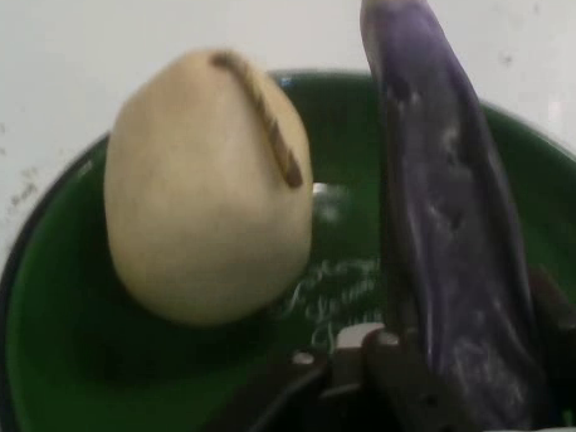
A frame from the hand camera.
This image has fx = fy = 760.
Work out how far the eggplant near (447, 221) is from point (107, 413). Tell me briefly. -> ~130 millimeters
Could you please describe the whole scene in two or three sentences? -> A dark green, round dish with pale lettering sits on a whitish, marked surface. A pale beige, rounded object with a brown stem-like strip is on the left, and a long, dark purple object resembling an eggplant is on the right. Dark parts of what looks like a gripper show along the bottom edge.
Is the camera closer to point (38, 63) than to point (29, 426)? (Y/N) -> N.
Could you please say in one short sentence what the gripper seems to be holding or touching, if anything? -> The gripper appears to be holding or touching the long, dark purple eggplant-like object.
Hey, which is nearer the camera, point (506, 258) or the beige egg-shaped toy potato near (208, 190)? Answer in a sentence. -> The nearer one is point (506, 258).
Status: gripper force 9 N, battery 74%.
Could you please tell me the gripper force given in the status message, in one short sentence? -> The gripper force is 9 N.
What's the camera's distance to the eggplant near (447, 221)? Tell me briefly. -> 168 millimeters from the camera.
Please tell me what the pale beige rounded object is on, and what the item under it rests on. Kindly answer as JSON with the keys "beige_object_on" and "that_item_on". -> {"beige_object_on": "green dish", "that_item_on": "whitish surface"}
